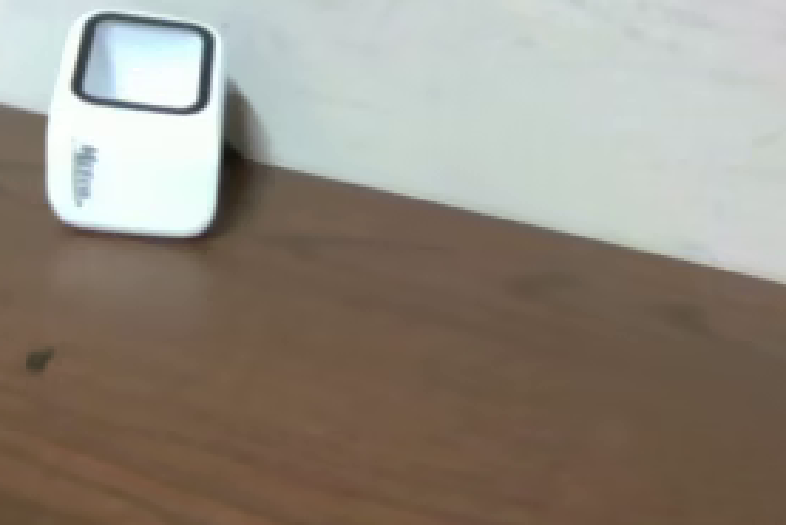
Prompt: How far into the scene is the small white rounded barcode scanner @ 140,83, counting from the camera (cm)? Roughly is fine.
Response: Close to 49cm.

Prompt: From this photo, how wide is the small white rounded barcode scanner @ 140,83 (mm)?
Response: Looks like 86mm.

